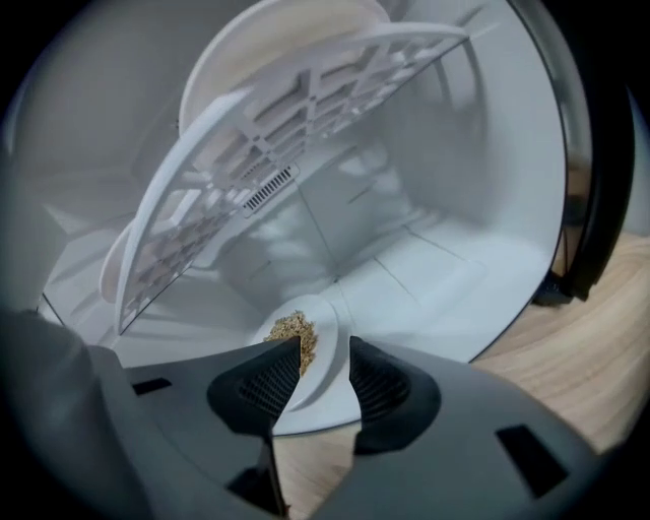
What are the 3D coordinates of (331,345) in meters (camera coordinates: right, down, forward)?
(0.009, 0.084, 0.145)

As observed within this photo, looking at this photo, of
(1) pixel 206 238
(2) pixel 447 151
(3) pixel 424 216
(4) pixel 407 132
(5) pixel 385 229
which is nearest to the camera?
(2) pixel 447 151

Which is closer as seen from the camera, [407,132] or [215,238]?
[407,132]

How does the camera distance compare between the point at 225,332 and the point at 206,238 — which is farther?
the point at 225,332

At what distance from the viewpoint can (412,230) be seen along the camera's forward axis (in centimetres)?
20.0

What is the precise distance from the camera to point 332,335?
6.07 inches

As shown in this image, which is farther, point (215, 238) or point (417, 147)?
point (215, 238)

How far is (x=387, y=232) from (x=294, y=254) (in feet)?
0.50

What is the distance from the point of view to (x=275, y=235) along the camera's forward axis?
227 millimetres

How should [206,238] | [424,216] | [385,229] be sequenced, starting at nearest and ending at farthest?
[206,238] < [424,216] < [385,229]

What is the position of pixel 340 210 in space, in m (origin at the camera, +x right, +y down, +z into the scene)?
(0.026, -0.078, 0.221)

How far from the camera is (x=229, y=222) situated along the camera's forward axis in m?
0.21

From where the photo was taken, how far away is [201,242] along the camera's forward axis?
0.16 metres

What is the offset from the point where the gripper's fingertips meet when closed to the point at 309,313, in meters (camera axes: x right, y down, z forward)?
(-0.012, 0.017, 0.101)

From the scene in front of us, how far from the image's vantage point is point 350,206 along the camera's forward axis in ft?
0.72

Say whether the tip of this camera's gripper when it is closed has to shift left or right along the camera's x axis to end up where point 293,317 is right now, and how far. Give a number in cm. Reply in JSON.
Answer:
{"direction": "left", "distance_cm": 3.8}

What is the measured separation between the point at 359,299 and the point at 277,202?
172mm

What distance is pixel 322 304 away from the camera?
20.4 centimetres

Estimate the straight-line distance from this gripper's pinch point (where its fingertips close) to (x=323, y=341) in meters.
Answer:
0.06

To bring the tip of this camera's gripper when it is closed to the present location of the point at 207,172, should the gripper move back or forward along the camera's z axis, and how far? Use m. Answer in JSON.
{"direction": "back", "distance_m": 0.050}

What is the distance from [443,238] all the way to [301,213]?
0.19 m

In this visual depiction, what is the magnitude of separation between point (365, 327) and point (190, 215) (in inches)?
6.83

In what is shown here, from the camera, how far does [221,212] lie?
0.458 feet

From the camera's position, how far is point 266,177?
0.15m

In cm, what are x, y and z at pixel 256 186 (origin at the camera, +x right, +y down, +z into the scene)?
(-7.3, -8.5, 15.1)

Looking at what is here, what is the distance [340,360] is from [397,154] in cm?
25.8

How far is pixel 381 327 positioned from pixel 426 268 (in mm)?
79
